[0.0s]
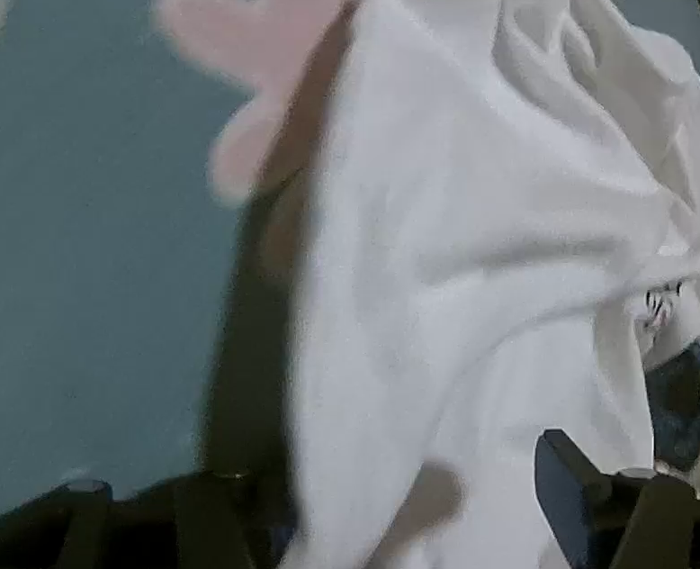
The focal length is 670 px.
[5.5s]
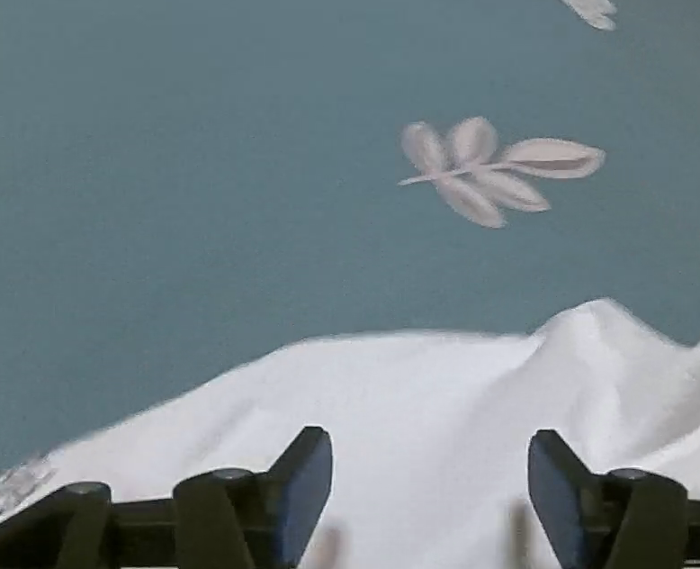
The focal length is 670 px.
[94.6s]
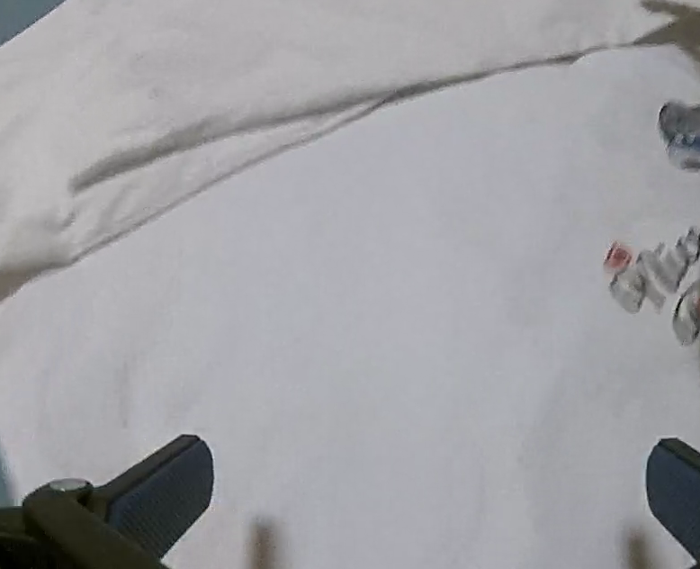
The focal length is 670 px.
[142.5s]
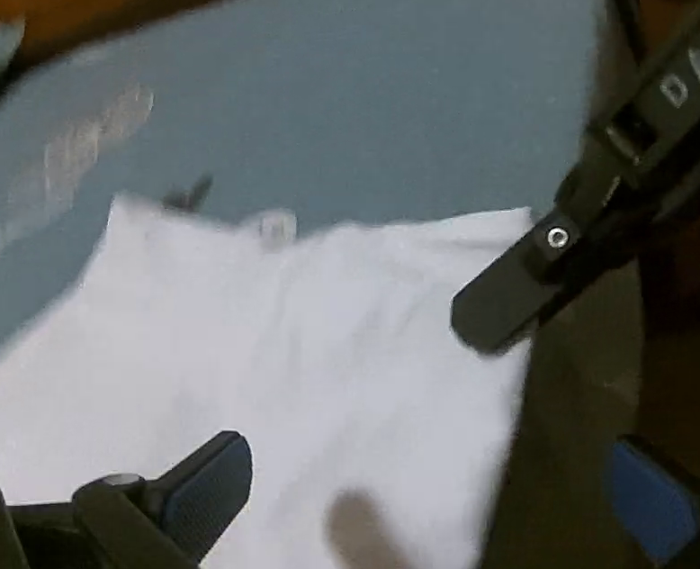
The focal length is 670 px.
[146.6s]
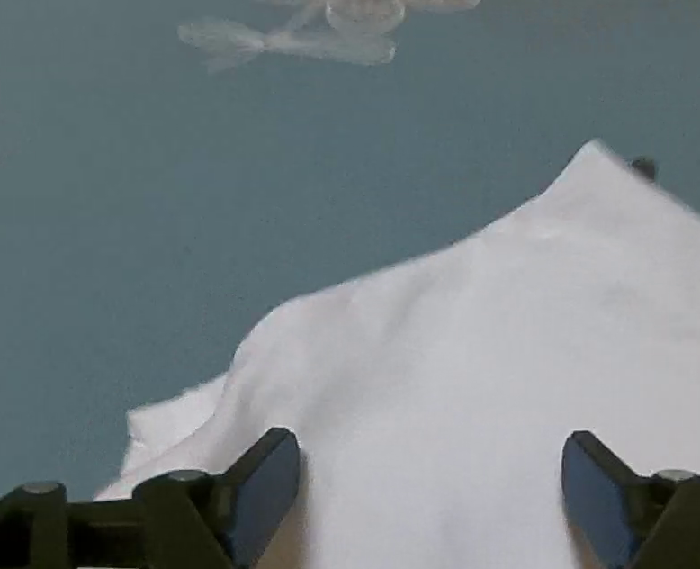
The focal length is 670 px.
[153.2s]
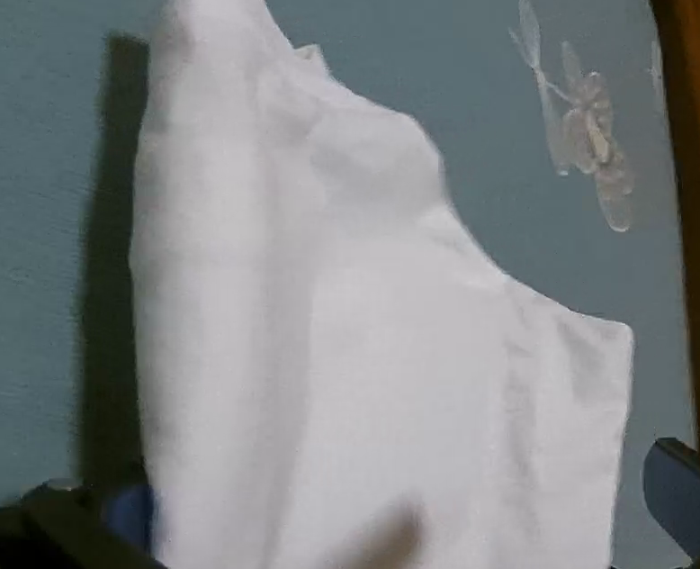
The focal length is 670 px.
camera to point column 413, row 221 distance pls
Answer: 8.9 in
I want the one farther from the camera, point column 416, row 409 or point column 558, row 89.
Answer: Point column 558, row 89
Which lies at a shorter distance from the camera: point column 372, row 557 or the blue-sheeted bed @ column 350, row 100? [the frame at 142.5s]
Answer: Point column 372, row 557
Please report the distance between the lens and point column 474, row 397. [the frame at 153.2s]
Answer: 9.1 in
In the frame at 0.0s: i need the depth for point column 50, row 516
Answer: 3.3 in
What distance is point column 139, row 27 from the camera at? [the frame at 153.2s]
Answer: 6.7 in
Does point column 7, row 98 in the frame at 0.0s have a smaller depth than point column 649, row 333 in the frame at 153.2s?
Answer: Yes
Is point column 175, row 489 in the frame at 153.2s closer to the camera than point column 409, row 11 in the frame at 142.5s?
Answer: Yes
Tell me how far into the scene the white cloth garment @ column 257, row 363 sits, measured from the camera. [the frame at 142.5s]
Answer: 10.5 in
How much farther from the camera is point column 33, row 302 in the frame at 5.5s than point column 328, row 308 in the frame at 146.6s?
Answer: 1.4 in
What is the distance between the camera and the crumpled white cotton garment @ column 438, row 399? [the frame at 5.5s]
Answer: 9.5 in
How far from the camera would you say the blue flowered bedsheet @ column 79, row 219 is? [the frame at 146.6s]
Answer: 10.1 in
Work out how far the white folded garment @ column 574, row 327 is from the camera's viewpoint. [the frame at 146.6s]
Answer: 8.1 in
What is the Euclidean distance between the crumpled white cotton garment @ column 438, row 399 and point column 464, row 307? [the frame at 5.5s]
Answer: 1.8 in
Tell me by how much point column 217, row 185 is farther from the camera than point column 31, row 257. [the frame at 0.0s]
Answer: 1.2 in
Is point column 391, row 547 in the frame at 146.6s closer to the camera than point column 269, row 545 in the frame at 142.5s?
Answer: Yes
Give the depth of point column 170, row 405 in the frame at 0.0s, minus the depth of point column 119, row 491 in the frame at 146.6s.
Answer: -2.2 in
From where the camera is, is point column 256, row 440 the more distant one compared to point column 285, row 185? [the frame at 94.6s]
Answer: No
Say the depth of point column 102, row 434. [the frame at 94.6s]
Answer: 7.9 in
